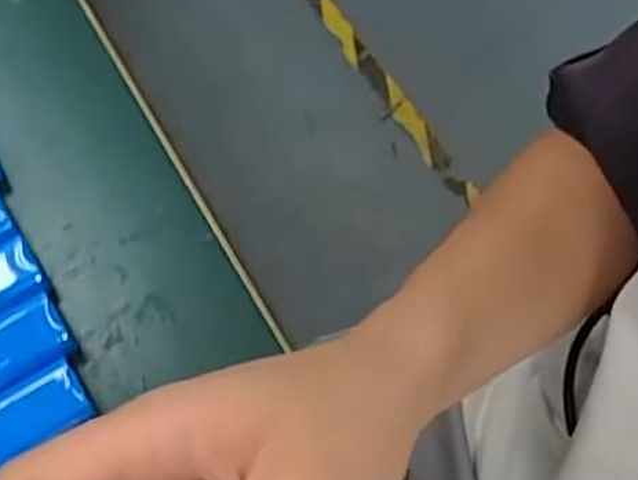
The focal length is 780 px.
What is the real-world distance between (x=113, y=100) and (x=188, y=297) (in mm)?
125

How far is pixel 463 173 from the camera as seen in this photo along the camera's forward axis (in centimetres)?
124.1

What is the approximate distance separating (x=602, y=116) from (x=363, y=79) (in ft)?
3.184

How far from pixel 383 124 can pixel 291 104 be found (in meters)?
0.166

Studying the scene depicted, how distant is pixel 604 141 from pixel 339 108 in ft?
3.168

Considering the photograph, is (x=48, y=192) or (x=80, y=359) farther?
(x=48, y=192)

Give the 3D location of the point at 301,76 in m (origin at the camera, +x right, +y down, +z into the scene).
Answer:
(-0.032, -0.277, 1.328)

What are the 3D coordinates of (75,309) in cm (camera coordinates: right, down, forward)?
(-12.8, 3.6, 39.7)

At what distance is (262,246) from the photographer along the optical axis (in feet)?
4.079

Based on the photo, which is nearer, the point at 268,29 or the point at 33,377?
the point at 33,377

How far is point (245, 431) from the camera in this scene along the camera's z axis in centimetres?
22.2

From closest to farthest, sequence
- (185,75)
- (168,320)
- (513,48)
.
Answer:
(168,320)
(185,75)
(513,48)

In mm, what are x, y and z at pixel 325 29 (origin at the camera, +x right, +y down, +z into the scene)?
(10, -361, 1347)

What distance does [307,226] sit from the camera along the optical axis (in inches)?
49.31

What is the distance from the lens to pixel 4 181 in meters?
0.421

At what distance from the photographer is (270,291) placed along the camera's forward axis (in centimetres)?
125.6

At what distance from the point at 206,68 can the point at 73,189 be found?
0.888m

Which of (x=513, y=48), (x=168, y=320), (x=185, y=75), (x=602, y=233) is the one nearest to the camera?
(x=602, y=233)

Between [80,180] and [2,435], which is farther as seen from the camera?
[80,180]

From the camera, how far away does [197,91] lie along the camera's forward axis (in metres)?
1.253

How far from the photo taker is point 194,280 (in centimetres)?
40.9

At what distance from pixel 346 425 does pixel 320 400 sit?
0.011 metres

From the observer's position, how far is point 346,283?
1263 millimetres
